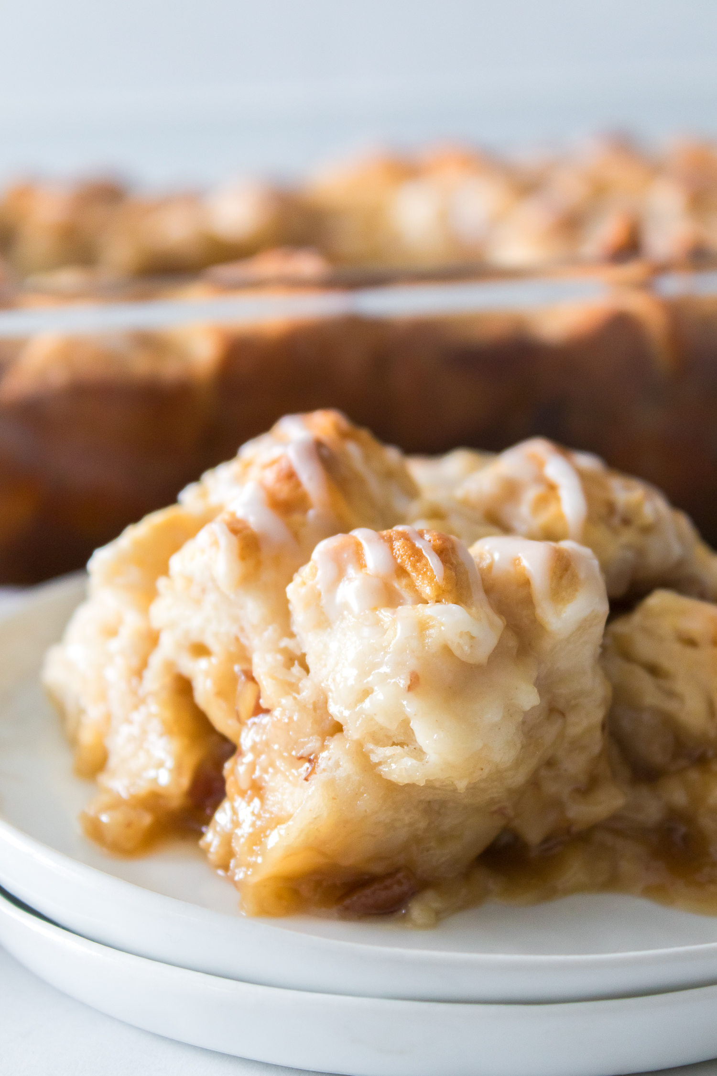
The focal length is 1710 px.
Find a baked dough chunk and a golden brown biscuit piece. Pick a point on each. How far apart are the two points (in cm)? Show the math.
Baked dough chunk: pixel (200, 621), depth ≈ 29.1 cm
Golden brown biscuit piece: pixel (409, 720), depth ≈ 25.9 cm
Gap in the image plane ≈ 3.7 cm
Depth gap = 29.1 - 25.9 = 3.2 cm
Straight-line distance = √(gap in the image plane² + depth gap²) = √(3.7² + 3.2²) = 4.9 cm
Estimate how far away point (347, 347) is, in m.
0.402
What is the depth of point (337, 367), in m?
0.402
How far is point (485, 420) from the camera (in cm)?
40.8
